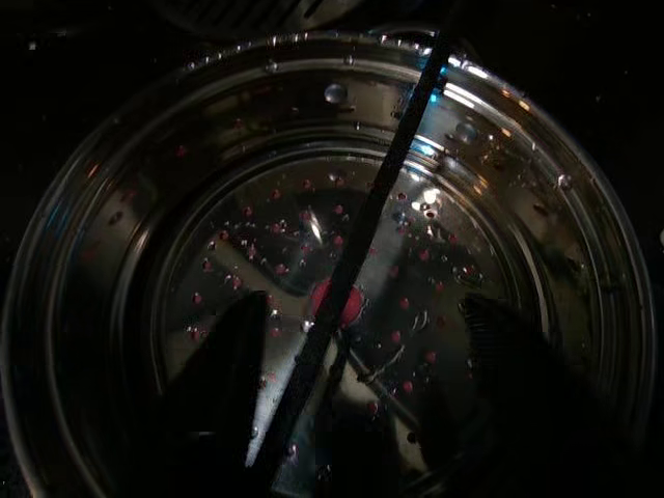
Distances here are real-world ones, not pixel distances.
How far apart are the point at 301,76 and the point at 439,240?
0.318 ft

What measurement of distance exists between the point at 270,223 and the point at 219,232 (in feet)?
0.083

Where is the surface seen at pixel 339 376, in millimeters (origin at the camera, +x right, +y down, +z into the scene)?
(2, 58, 178)

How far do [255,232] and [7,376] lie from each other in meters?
0.107

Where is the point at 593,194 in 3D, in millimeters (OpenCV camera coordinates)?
(97, -17, 156)

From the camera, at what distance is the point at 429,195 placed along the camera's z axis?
202 mm

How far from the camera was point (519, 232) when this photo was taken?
0.202 m

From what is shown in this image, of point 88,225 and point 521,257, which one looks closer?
point 88,225

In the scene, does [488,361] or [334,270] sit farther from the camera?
[334,270]

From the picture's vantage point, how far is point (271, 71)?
17.7 centimetres

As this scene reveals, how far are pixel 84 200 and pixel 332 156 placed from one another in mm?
114

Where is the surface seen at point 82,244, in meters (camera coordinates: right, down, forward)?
(-0.096, 0.002, 0.158)

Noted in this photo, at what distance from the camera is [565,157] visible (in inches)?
6.42

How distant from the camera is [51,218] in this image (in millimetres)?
147

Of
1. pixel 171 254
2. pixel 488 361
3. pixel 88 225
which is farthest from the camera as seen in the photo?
pixel 171 254

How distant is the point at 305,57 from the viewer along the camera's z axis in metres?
0.174

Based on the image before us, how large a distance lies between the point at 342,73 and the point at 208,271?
0.343 feet

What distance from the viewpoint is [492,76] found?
171 mm

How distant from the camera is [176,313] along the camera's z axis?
0.623 feet

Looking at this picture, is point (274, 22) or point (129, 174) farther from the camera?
point (274, 22)

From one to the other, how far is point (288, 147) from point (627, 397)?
0.170 metres

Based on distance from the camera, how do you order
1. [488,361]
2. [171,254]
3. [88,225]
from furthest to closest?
[171,254] → [88,225] → [488,361]

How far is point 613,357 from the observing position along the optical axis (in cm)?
14.3
